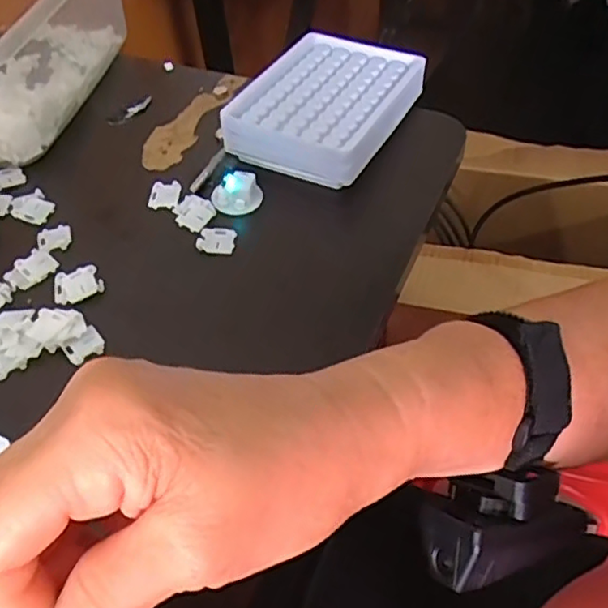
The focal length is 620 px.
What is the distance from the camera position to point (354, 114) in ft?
1.364

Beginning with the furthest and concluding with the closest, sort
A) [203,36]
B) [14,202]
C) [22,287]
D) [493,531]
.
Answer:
[203,36] → [14,202] → [22,287] → [493,531]

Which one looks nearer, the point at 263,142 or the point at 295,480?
the point at 295,480

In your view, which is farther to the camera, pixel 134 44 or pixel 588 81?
pixel 134 44

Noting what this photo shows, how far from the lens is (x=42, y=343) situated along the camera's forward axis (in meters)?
0.334

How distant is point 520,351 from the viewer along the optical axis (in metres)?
0.241

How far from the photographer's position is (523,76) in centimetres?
84.4

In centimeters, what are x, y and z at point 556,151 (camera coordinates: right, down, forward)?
(29.4, -17.8, 71.8)

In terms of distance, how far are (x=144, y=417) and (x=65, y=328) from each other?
201mm

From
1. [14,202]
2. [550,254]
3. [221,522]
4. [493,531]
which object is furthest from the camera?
[550,254]

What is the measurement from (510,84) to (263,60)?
1.627 feet

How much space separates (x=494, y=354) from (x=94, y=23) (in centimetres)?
50.6

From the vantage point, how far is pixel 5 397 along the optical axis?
1.046ft

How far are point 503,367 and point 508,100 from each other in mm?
755

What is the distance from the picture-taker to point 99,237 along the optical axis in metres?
0.402

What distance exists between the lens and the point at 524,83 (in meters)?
0.831

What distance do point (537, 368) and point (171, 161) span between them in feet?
0.992

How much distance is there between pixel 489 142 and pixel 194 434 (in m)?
0.652

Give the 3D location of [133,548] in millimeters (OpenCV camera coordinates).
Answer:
(-45, 64, 161)

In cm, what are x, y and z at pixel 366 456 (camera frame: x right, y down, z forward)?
(1.9, 4.6, 18.5)

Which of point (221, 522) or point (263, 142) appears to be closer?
point (221, 522)

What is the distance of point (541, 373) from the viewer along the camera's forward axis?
241mm

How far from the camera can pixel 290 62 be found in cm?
45.9
